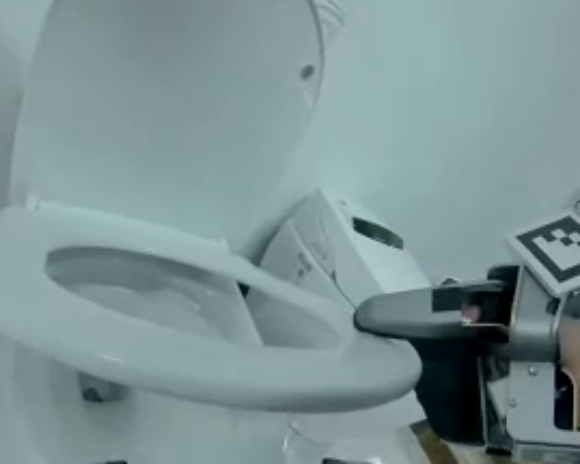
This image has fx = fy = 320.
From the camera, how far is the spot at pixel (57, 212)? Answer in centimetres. 35.4 cm.
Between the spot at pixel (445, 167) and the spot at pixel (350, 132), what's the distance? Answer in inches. 19.8 in.
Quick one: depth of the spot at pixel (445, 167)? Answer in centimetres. 123.3 cm.
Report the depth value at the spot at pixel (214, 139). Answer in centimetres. 43.5 cm.
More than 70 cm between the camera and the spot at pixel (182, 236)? No.
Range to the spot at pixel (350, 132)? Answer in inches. 37.2 in.
